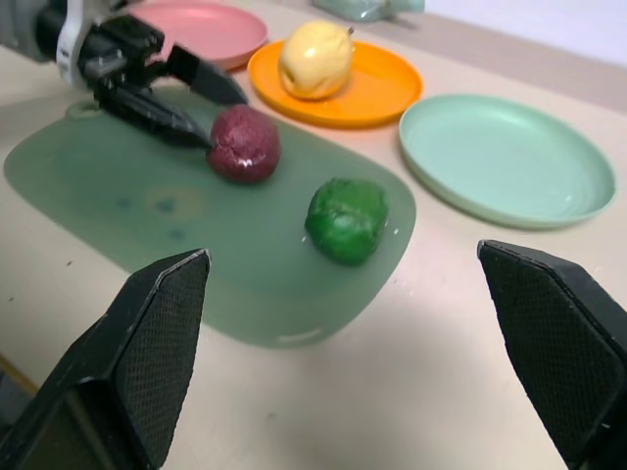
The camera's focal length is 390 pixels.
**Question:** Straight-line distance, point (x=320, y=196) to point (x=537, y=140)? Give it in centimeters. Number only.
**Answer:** 27.8

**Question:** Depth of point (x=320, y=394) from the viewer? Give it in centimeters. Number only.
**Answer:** 20.3

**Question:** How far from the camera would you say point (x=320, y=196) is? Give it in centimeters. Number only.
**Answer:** 24.6

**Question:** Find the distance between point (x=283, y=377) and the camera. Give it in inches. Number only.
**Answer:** 8.2

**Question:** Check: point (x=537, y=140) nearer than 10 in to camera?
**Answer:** Nope.

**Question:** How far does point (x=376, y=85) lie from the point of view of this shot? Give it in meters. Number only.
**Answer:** 0.446

